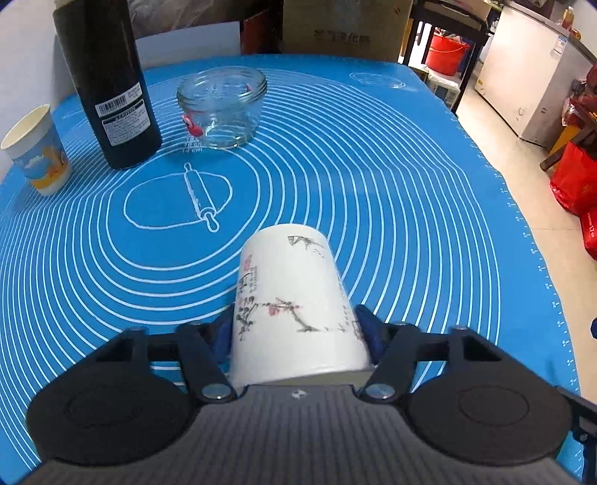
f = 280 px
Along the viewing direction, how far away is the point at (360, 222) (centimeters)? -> Close to 20.9 centimeters.
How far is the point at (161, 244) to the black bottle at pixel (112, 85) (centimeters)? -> Best guess: 14.3 centimeters.
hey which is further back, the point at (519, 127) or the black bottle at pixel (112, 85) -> The point at (519, 127) is further.
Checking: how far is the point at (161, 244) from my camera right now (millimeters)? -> Around 187 millimeters.
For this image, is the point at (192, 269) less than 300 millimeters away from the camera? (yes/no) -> yes
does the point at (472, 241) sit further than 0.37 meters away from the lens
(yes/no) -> no
